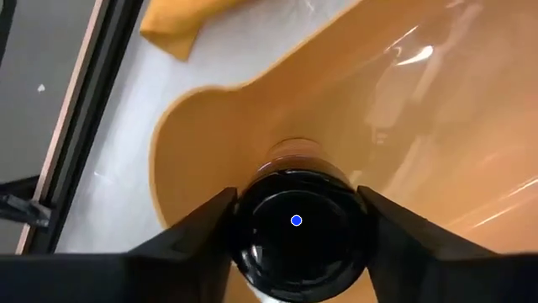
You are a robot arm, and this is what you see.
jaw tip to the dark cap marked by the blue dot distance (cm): 2.6
